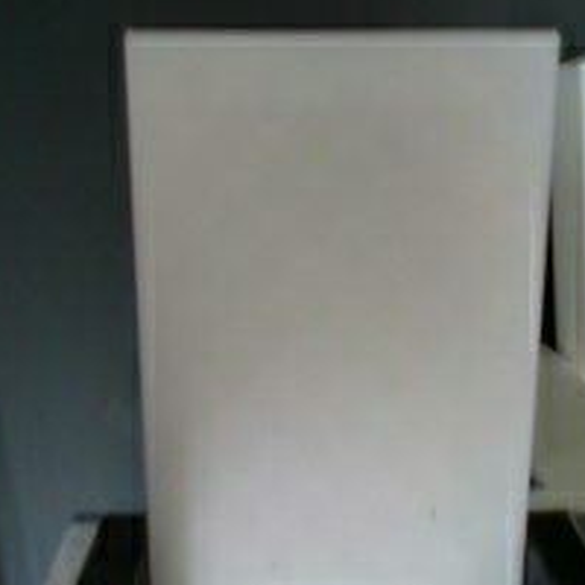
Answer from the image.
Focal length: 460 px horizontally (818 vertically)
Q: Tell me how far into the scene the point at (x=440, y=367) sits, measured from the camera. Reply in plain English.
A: Roughly 6.8 cm from the viewpoint.
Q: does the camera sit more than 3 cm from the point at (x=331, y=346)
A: Yes.
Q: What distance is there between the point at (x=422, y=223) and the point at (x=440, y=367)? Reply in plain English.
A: It comes to 1.2 cm.
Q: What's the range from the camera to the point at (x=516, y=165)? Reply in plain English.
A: Estimated at 6.4 cm.
